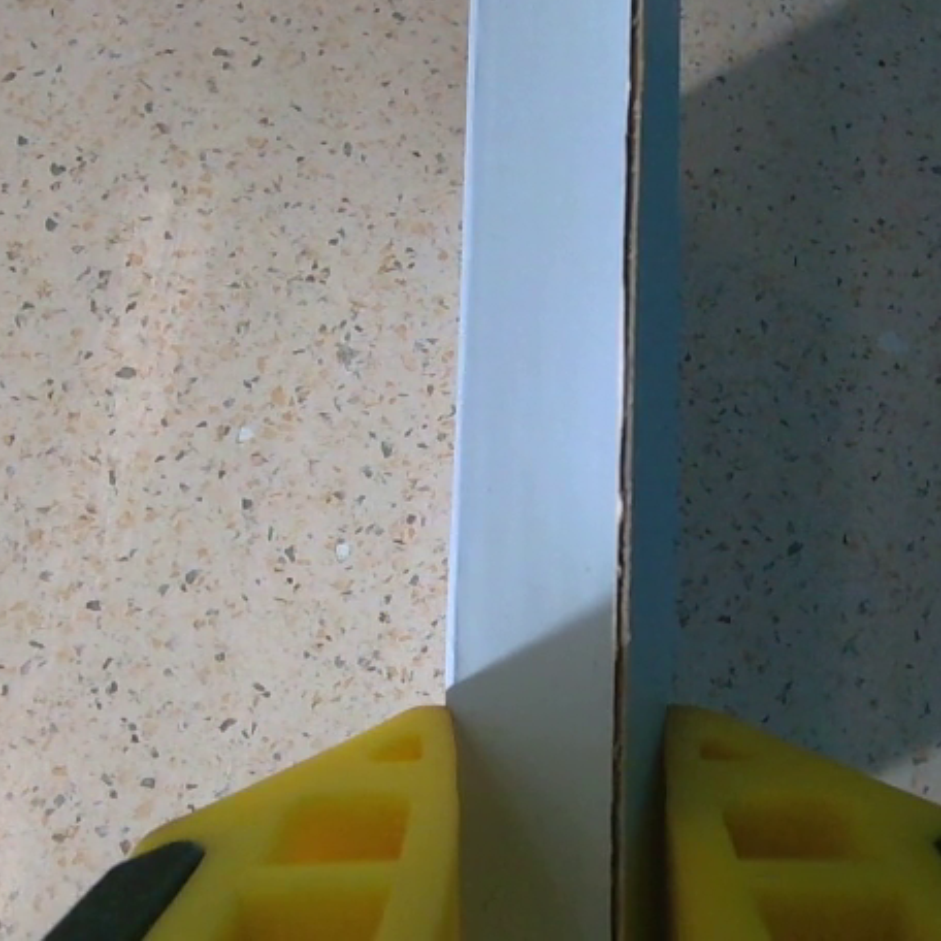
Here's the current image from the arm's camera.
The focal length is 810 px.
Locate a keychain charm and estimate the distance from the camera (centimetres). Not found
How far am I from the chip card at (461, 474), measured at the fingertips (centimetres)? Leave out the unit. Not in view
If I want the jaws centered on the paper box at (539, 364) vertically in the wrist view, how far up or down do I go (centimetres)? up: 4.1
